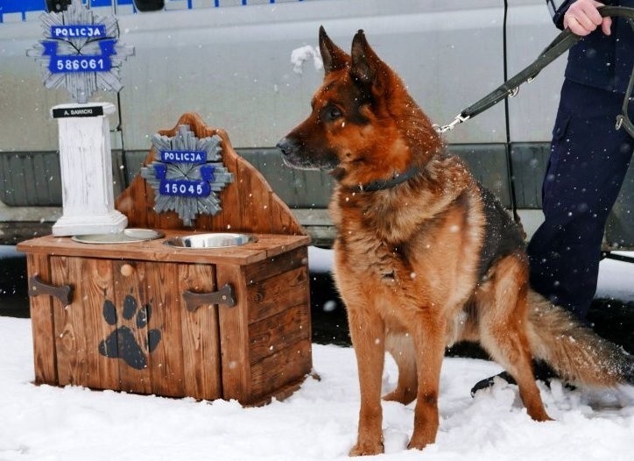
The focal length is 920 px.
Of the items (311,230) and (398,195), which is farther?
(311,230)

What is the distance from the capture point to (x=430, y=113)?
16.1 ft

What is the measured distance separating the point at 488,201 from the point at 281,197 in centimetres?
195

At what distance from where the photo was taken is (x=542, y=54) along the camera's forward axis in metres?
3.54

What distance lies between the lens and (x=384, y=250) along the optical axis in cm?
311

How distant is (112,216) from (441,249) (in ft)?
5.49

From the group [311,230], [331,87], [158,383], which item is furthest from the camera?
[311,230]

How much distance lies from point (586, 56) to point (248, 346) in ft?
5.71

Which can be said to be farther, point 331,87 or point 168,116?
point 168,116

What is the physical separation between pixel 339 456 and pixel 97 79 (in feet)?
6.61

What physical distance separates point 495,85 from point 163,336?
217cm

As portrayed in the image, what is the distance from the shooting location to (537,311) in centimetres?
361

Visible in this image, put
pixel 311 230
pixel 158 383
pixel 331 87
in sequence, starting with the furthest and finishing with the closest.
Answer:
pixel 311 230
pixel 158 383
pixel 331 87

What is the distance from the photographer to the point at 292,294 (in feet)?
12.9

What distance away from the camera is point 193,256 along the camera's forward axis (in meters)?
3.66

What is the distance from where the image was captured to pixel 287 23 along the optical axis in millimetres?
5035

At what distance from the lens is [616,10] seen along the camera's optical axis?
3.27 m

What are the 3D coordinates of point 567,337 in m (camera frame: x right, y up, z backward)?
(0.98, -0.42, -3.60)

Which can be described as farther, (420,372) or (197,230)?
(197,230)

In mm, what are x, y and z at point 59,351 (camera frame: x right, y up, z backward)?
(-1115, -522, -3990)

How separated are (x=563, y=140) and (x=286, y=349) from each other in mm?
1427

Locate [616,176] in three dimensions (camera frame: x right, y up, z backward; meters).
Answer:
(1.19, 0.21, -3.66)

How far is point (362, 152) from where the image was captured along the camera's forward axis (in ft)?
10.2
